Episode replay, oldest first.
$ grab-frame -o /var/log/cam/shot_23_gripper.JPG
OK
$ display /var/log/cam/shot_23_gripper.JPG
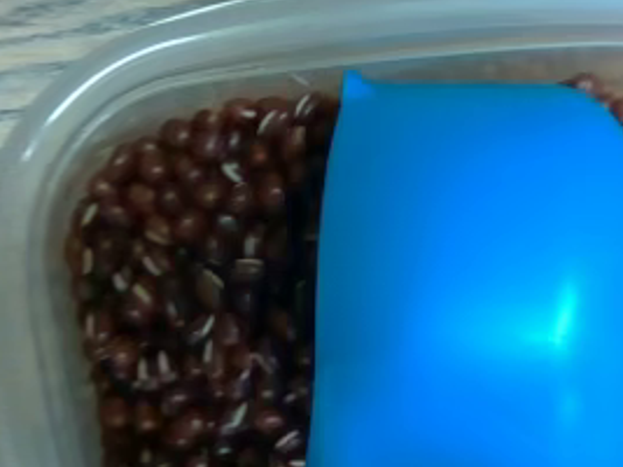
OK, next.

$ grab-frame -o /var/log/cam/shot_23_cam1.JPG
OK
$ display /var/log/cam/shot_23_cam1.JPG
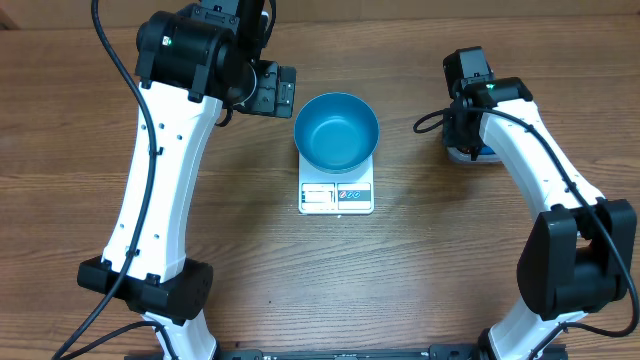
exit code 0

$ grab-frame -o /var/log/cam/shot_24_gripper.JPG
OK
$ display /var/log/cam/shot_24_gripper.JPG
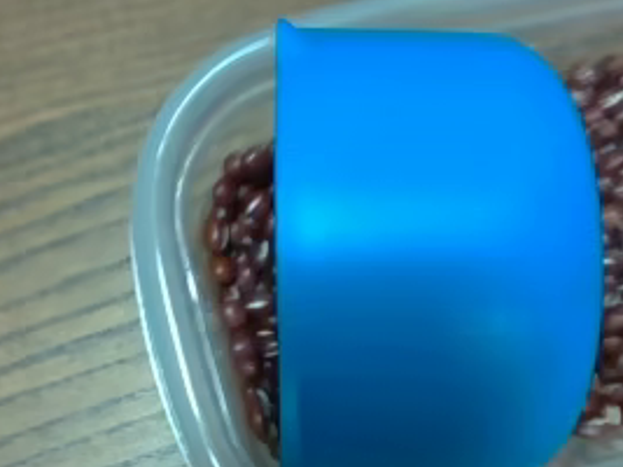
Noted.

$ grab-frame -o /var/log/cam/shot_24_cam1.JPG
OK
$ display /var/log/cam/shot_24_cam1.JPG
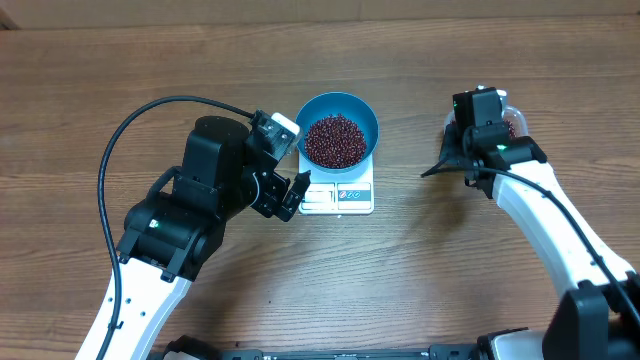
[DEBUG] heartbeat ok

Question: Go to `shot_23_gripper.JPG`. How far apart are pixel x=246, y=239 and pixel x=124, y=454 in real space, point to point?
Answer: Just about 5.0 centimeters.

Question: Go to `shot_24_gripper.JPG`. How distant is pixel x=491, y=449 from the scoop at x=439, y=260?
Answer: About 3.1 centimeters, straight-line.

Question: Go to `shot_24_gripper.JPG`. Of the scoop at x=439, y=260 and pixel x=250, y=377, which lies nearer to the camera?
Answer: The scoop at x=439, y=260 sits closer.

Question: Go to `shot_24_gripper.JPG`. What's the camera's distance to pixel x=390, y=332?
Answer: 10.0 centimeters from the camera.

